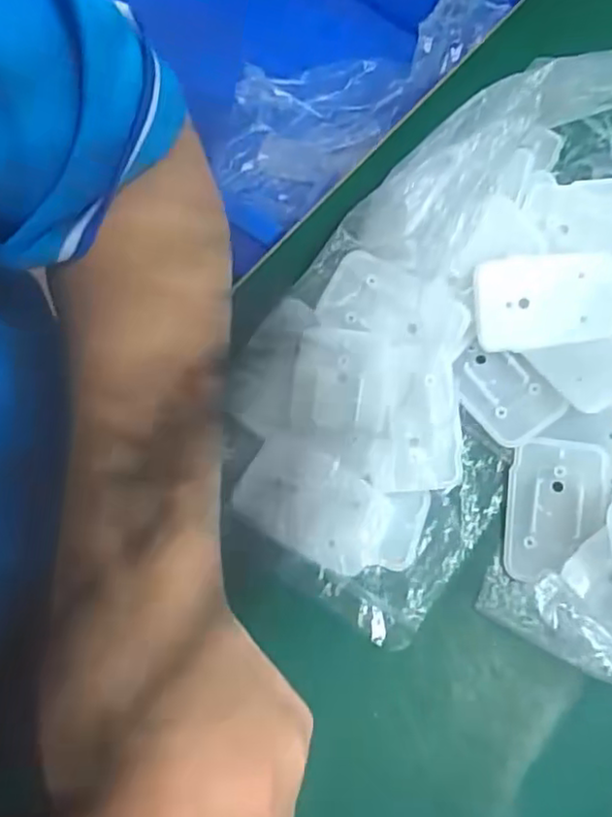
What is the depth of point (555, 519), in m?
0.30
